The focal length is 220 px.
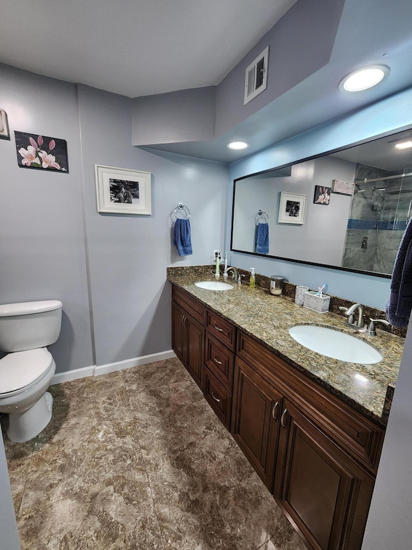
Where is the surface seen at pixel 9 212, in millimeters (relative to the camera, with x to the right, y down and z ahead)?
(-1452, -461, 1660)

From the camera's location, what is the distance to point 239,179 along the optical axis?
2244 millimetres

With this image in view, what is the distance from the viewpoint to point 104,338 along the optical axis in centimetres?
213

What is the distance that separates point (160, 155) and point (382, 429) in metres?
2.28

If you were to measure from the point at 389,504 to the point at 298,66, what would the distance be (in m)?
1.57

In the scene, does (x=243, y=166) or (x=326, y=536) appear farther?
(x=243, y=166)

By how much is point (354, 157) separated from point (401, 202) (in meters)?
0.38

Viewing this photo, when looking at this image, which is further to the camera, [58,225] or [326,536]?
[58,225]

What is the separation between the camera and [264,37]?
119 cm

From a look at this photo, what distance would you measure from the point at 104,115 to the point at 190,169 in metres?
0.81

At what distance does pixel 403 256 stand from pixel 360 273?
29.8 inches

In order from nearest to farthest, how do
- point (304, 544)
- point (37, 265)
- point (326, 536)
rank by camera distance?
1. point (326, 536)
2. point (304, 544)
3. point (37, 265)

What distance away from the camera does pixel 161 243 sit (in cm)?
221

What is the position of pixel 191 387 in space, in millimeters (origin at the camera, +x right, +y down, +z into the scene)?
(-130, 1008, 2023)

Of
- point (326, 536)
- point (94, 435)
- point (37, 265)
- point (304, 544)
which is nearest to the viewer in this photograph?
point (326, 536)

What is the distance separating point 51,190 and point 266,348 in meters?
1.93

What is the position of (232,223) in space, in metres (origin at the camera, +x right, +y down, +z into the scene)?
(0.28, -0.55, 2.39)

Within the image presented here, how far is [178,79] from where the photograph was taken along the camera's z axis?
5.22 feet

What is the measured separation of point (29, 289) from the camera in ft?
5.90

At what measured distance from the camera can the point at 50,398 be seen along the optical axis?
5.84 feet

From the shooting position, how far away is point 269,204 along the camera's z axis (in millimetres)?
1928

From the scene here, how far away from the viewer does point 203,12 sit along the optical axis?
1094mm

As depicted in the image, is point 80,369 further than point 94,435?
Yes
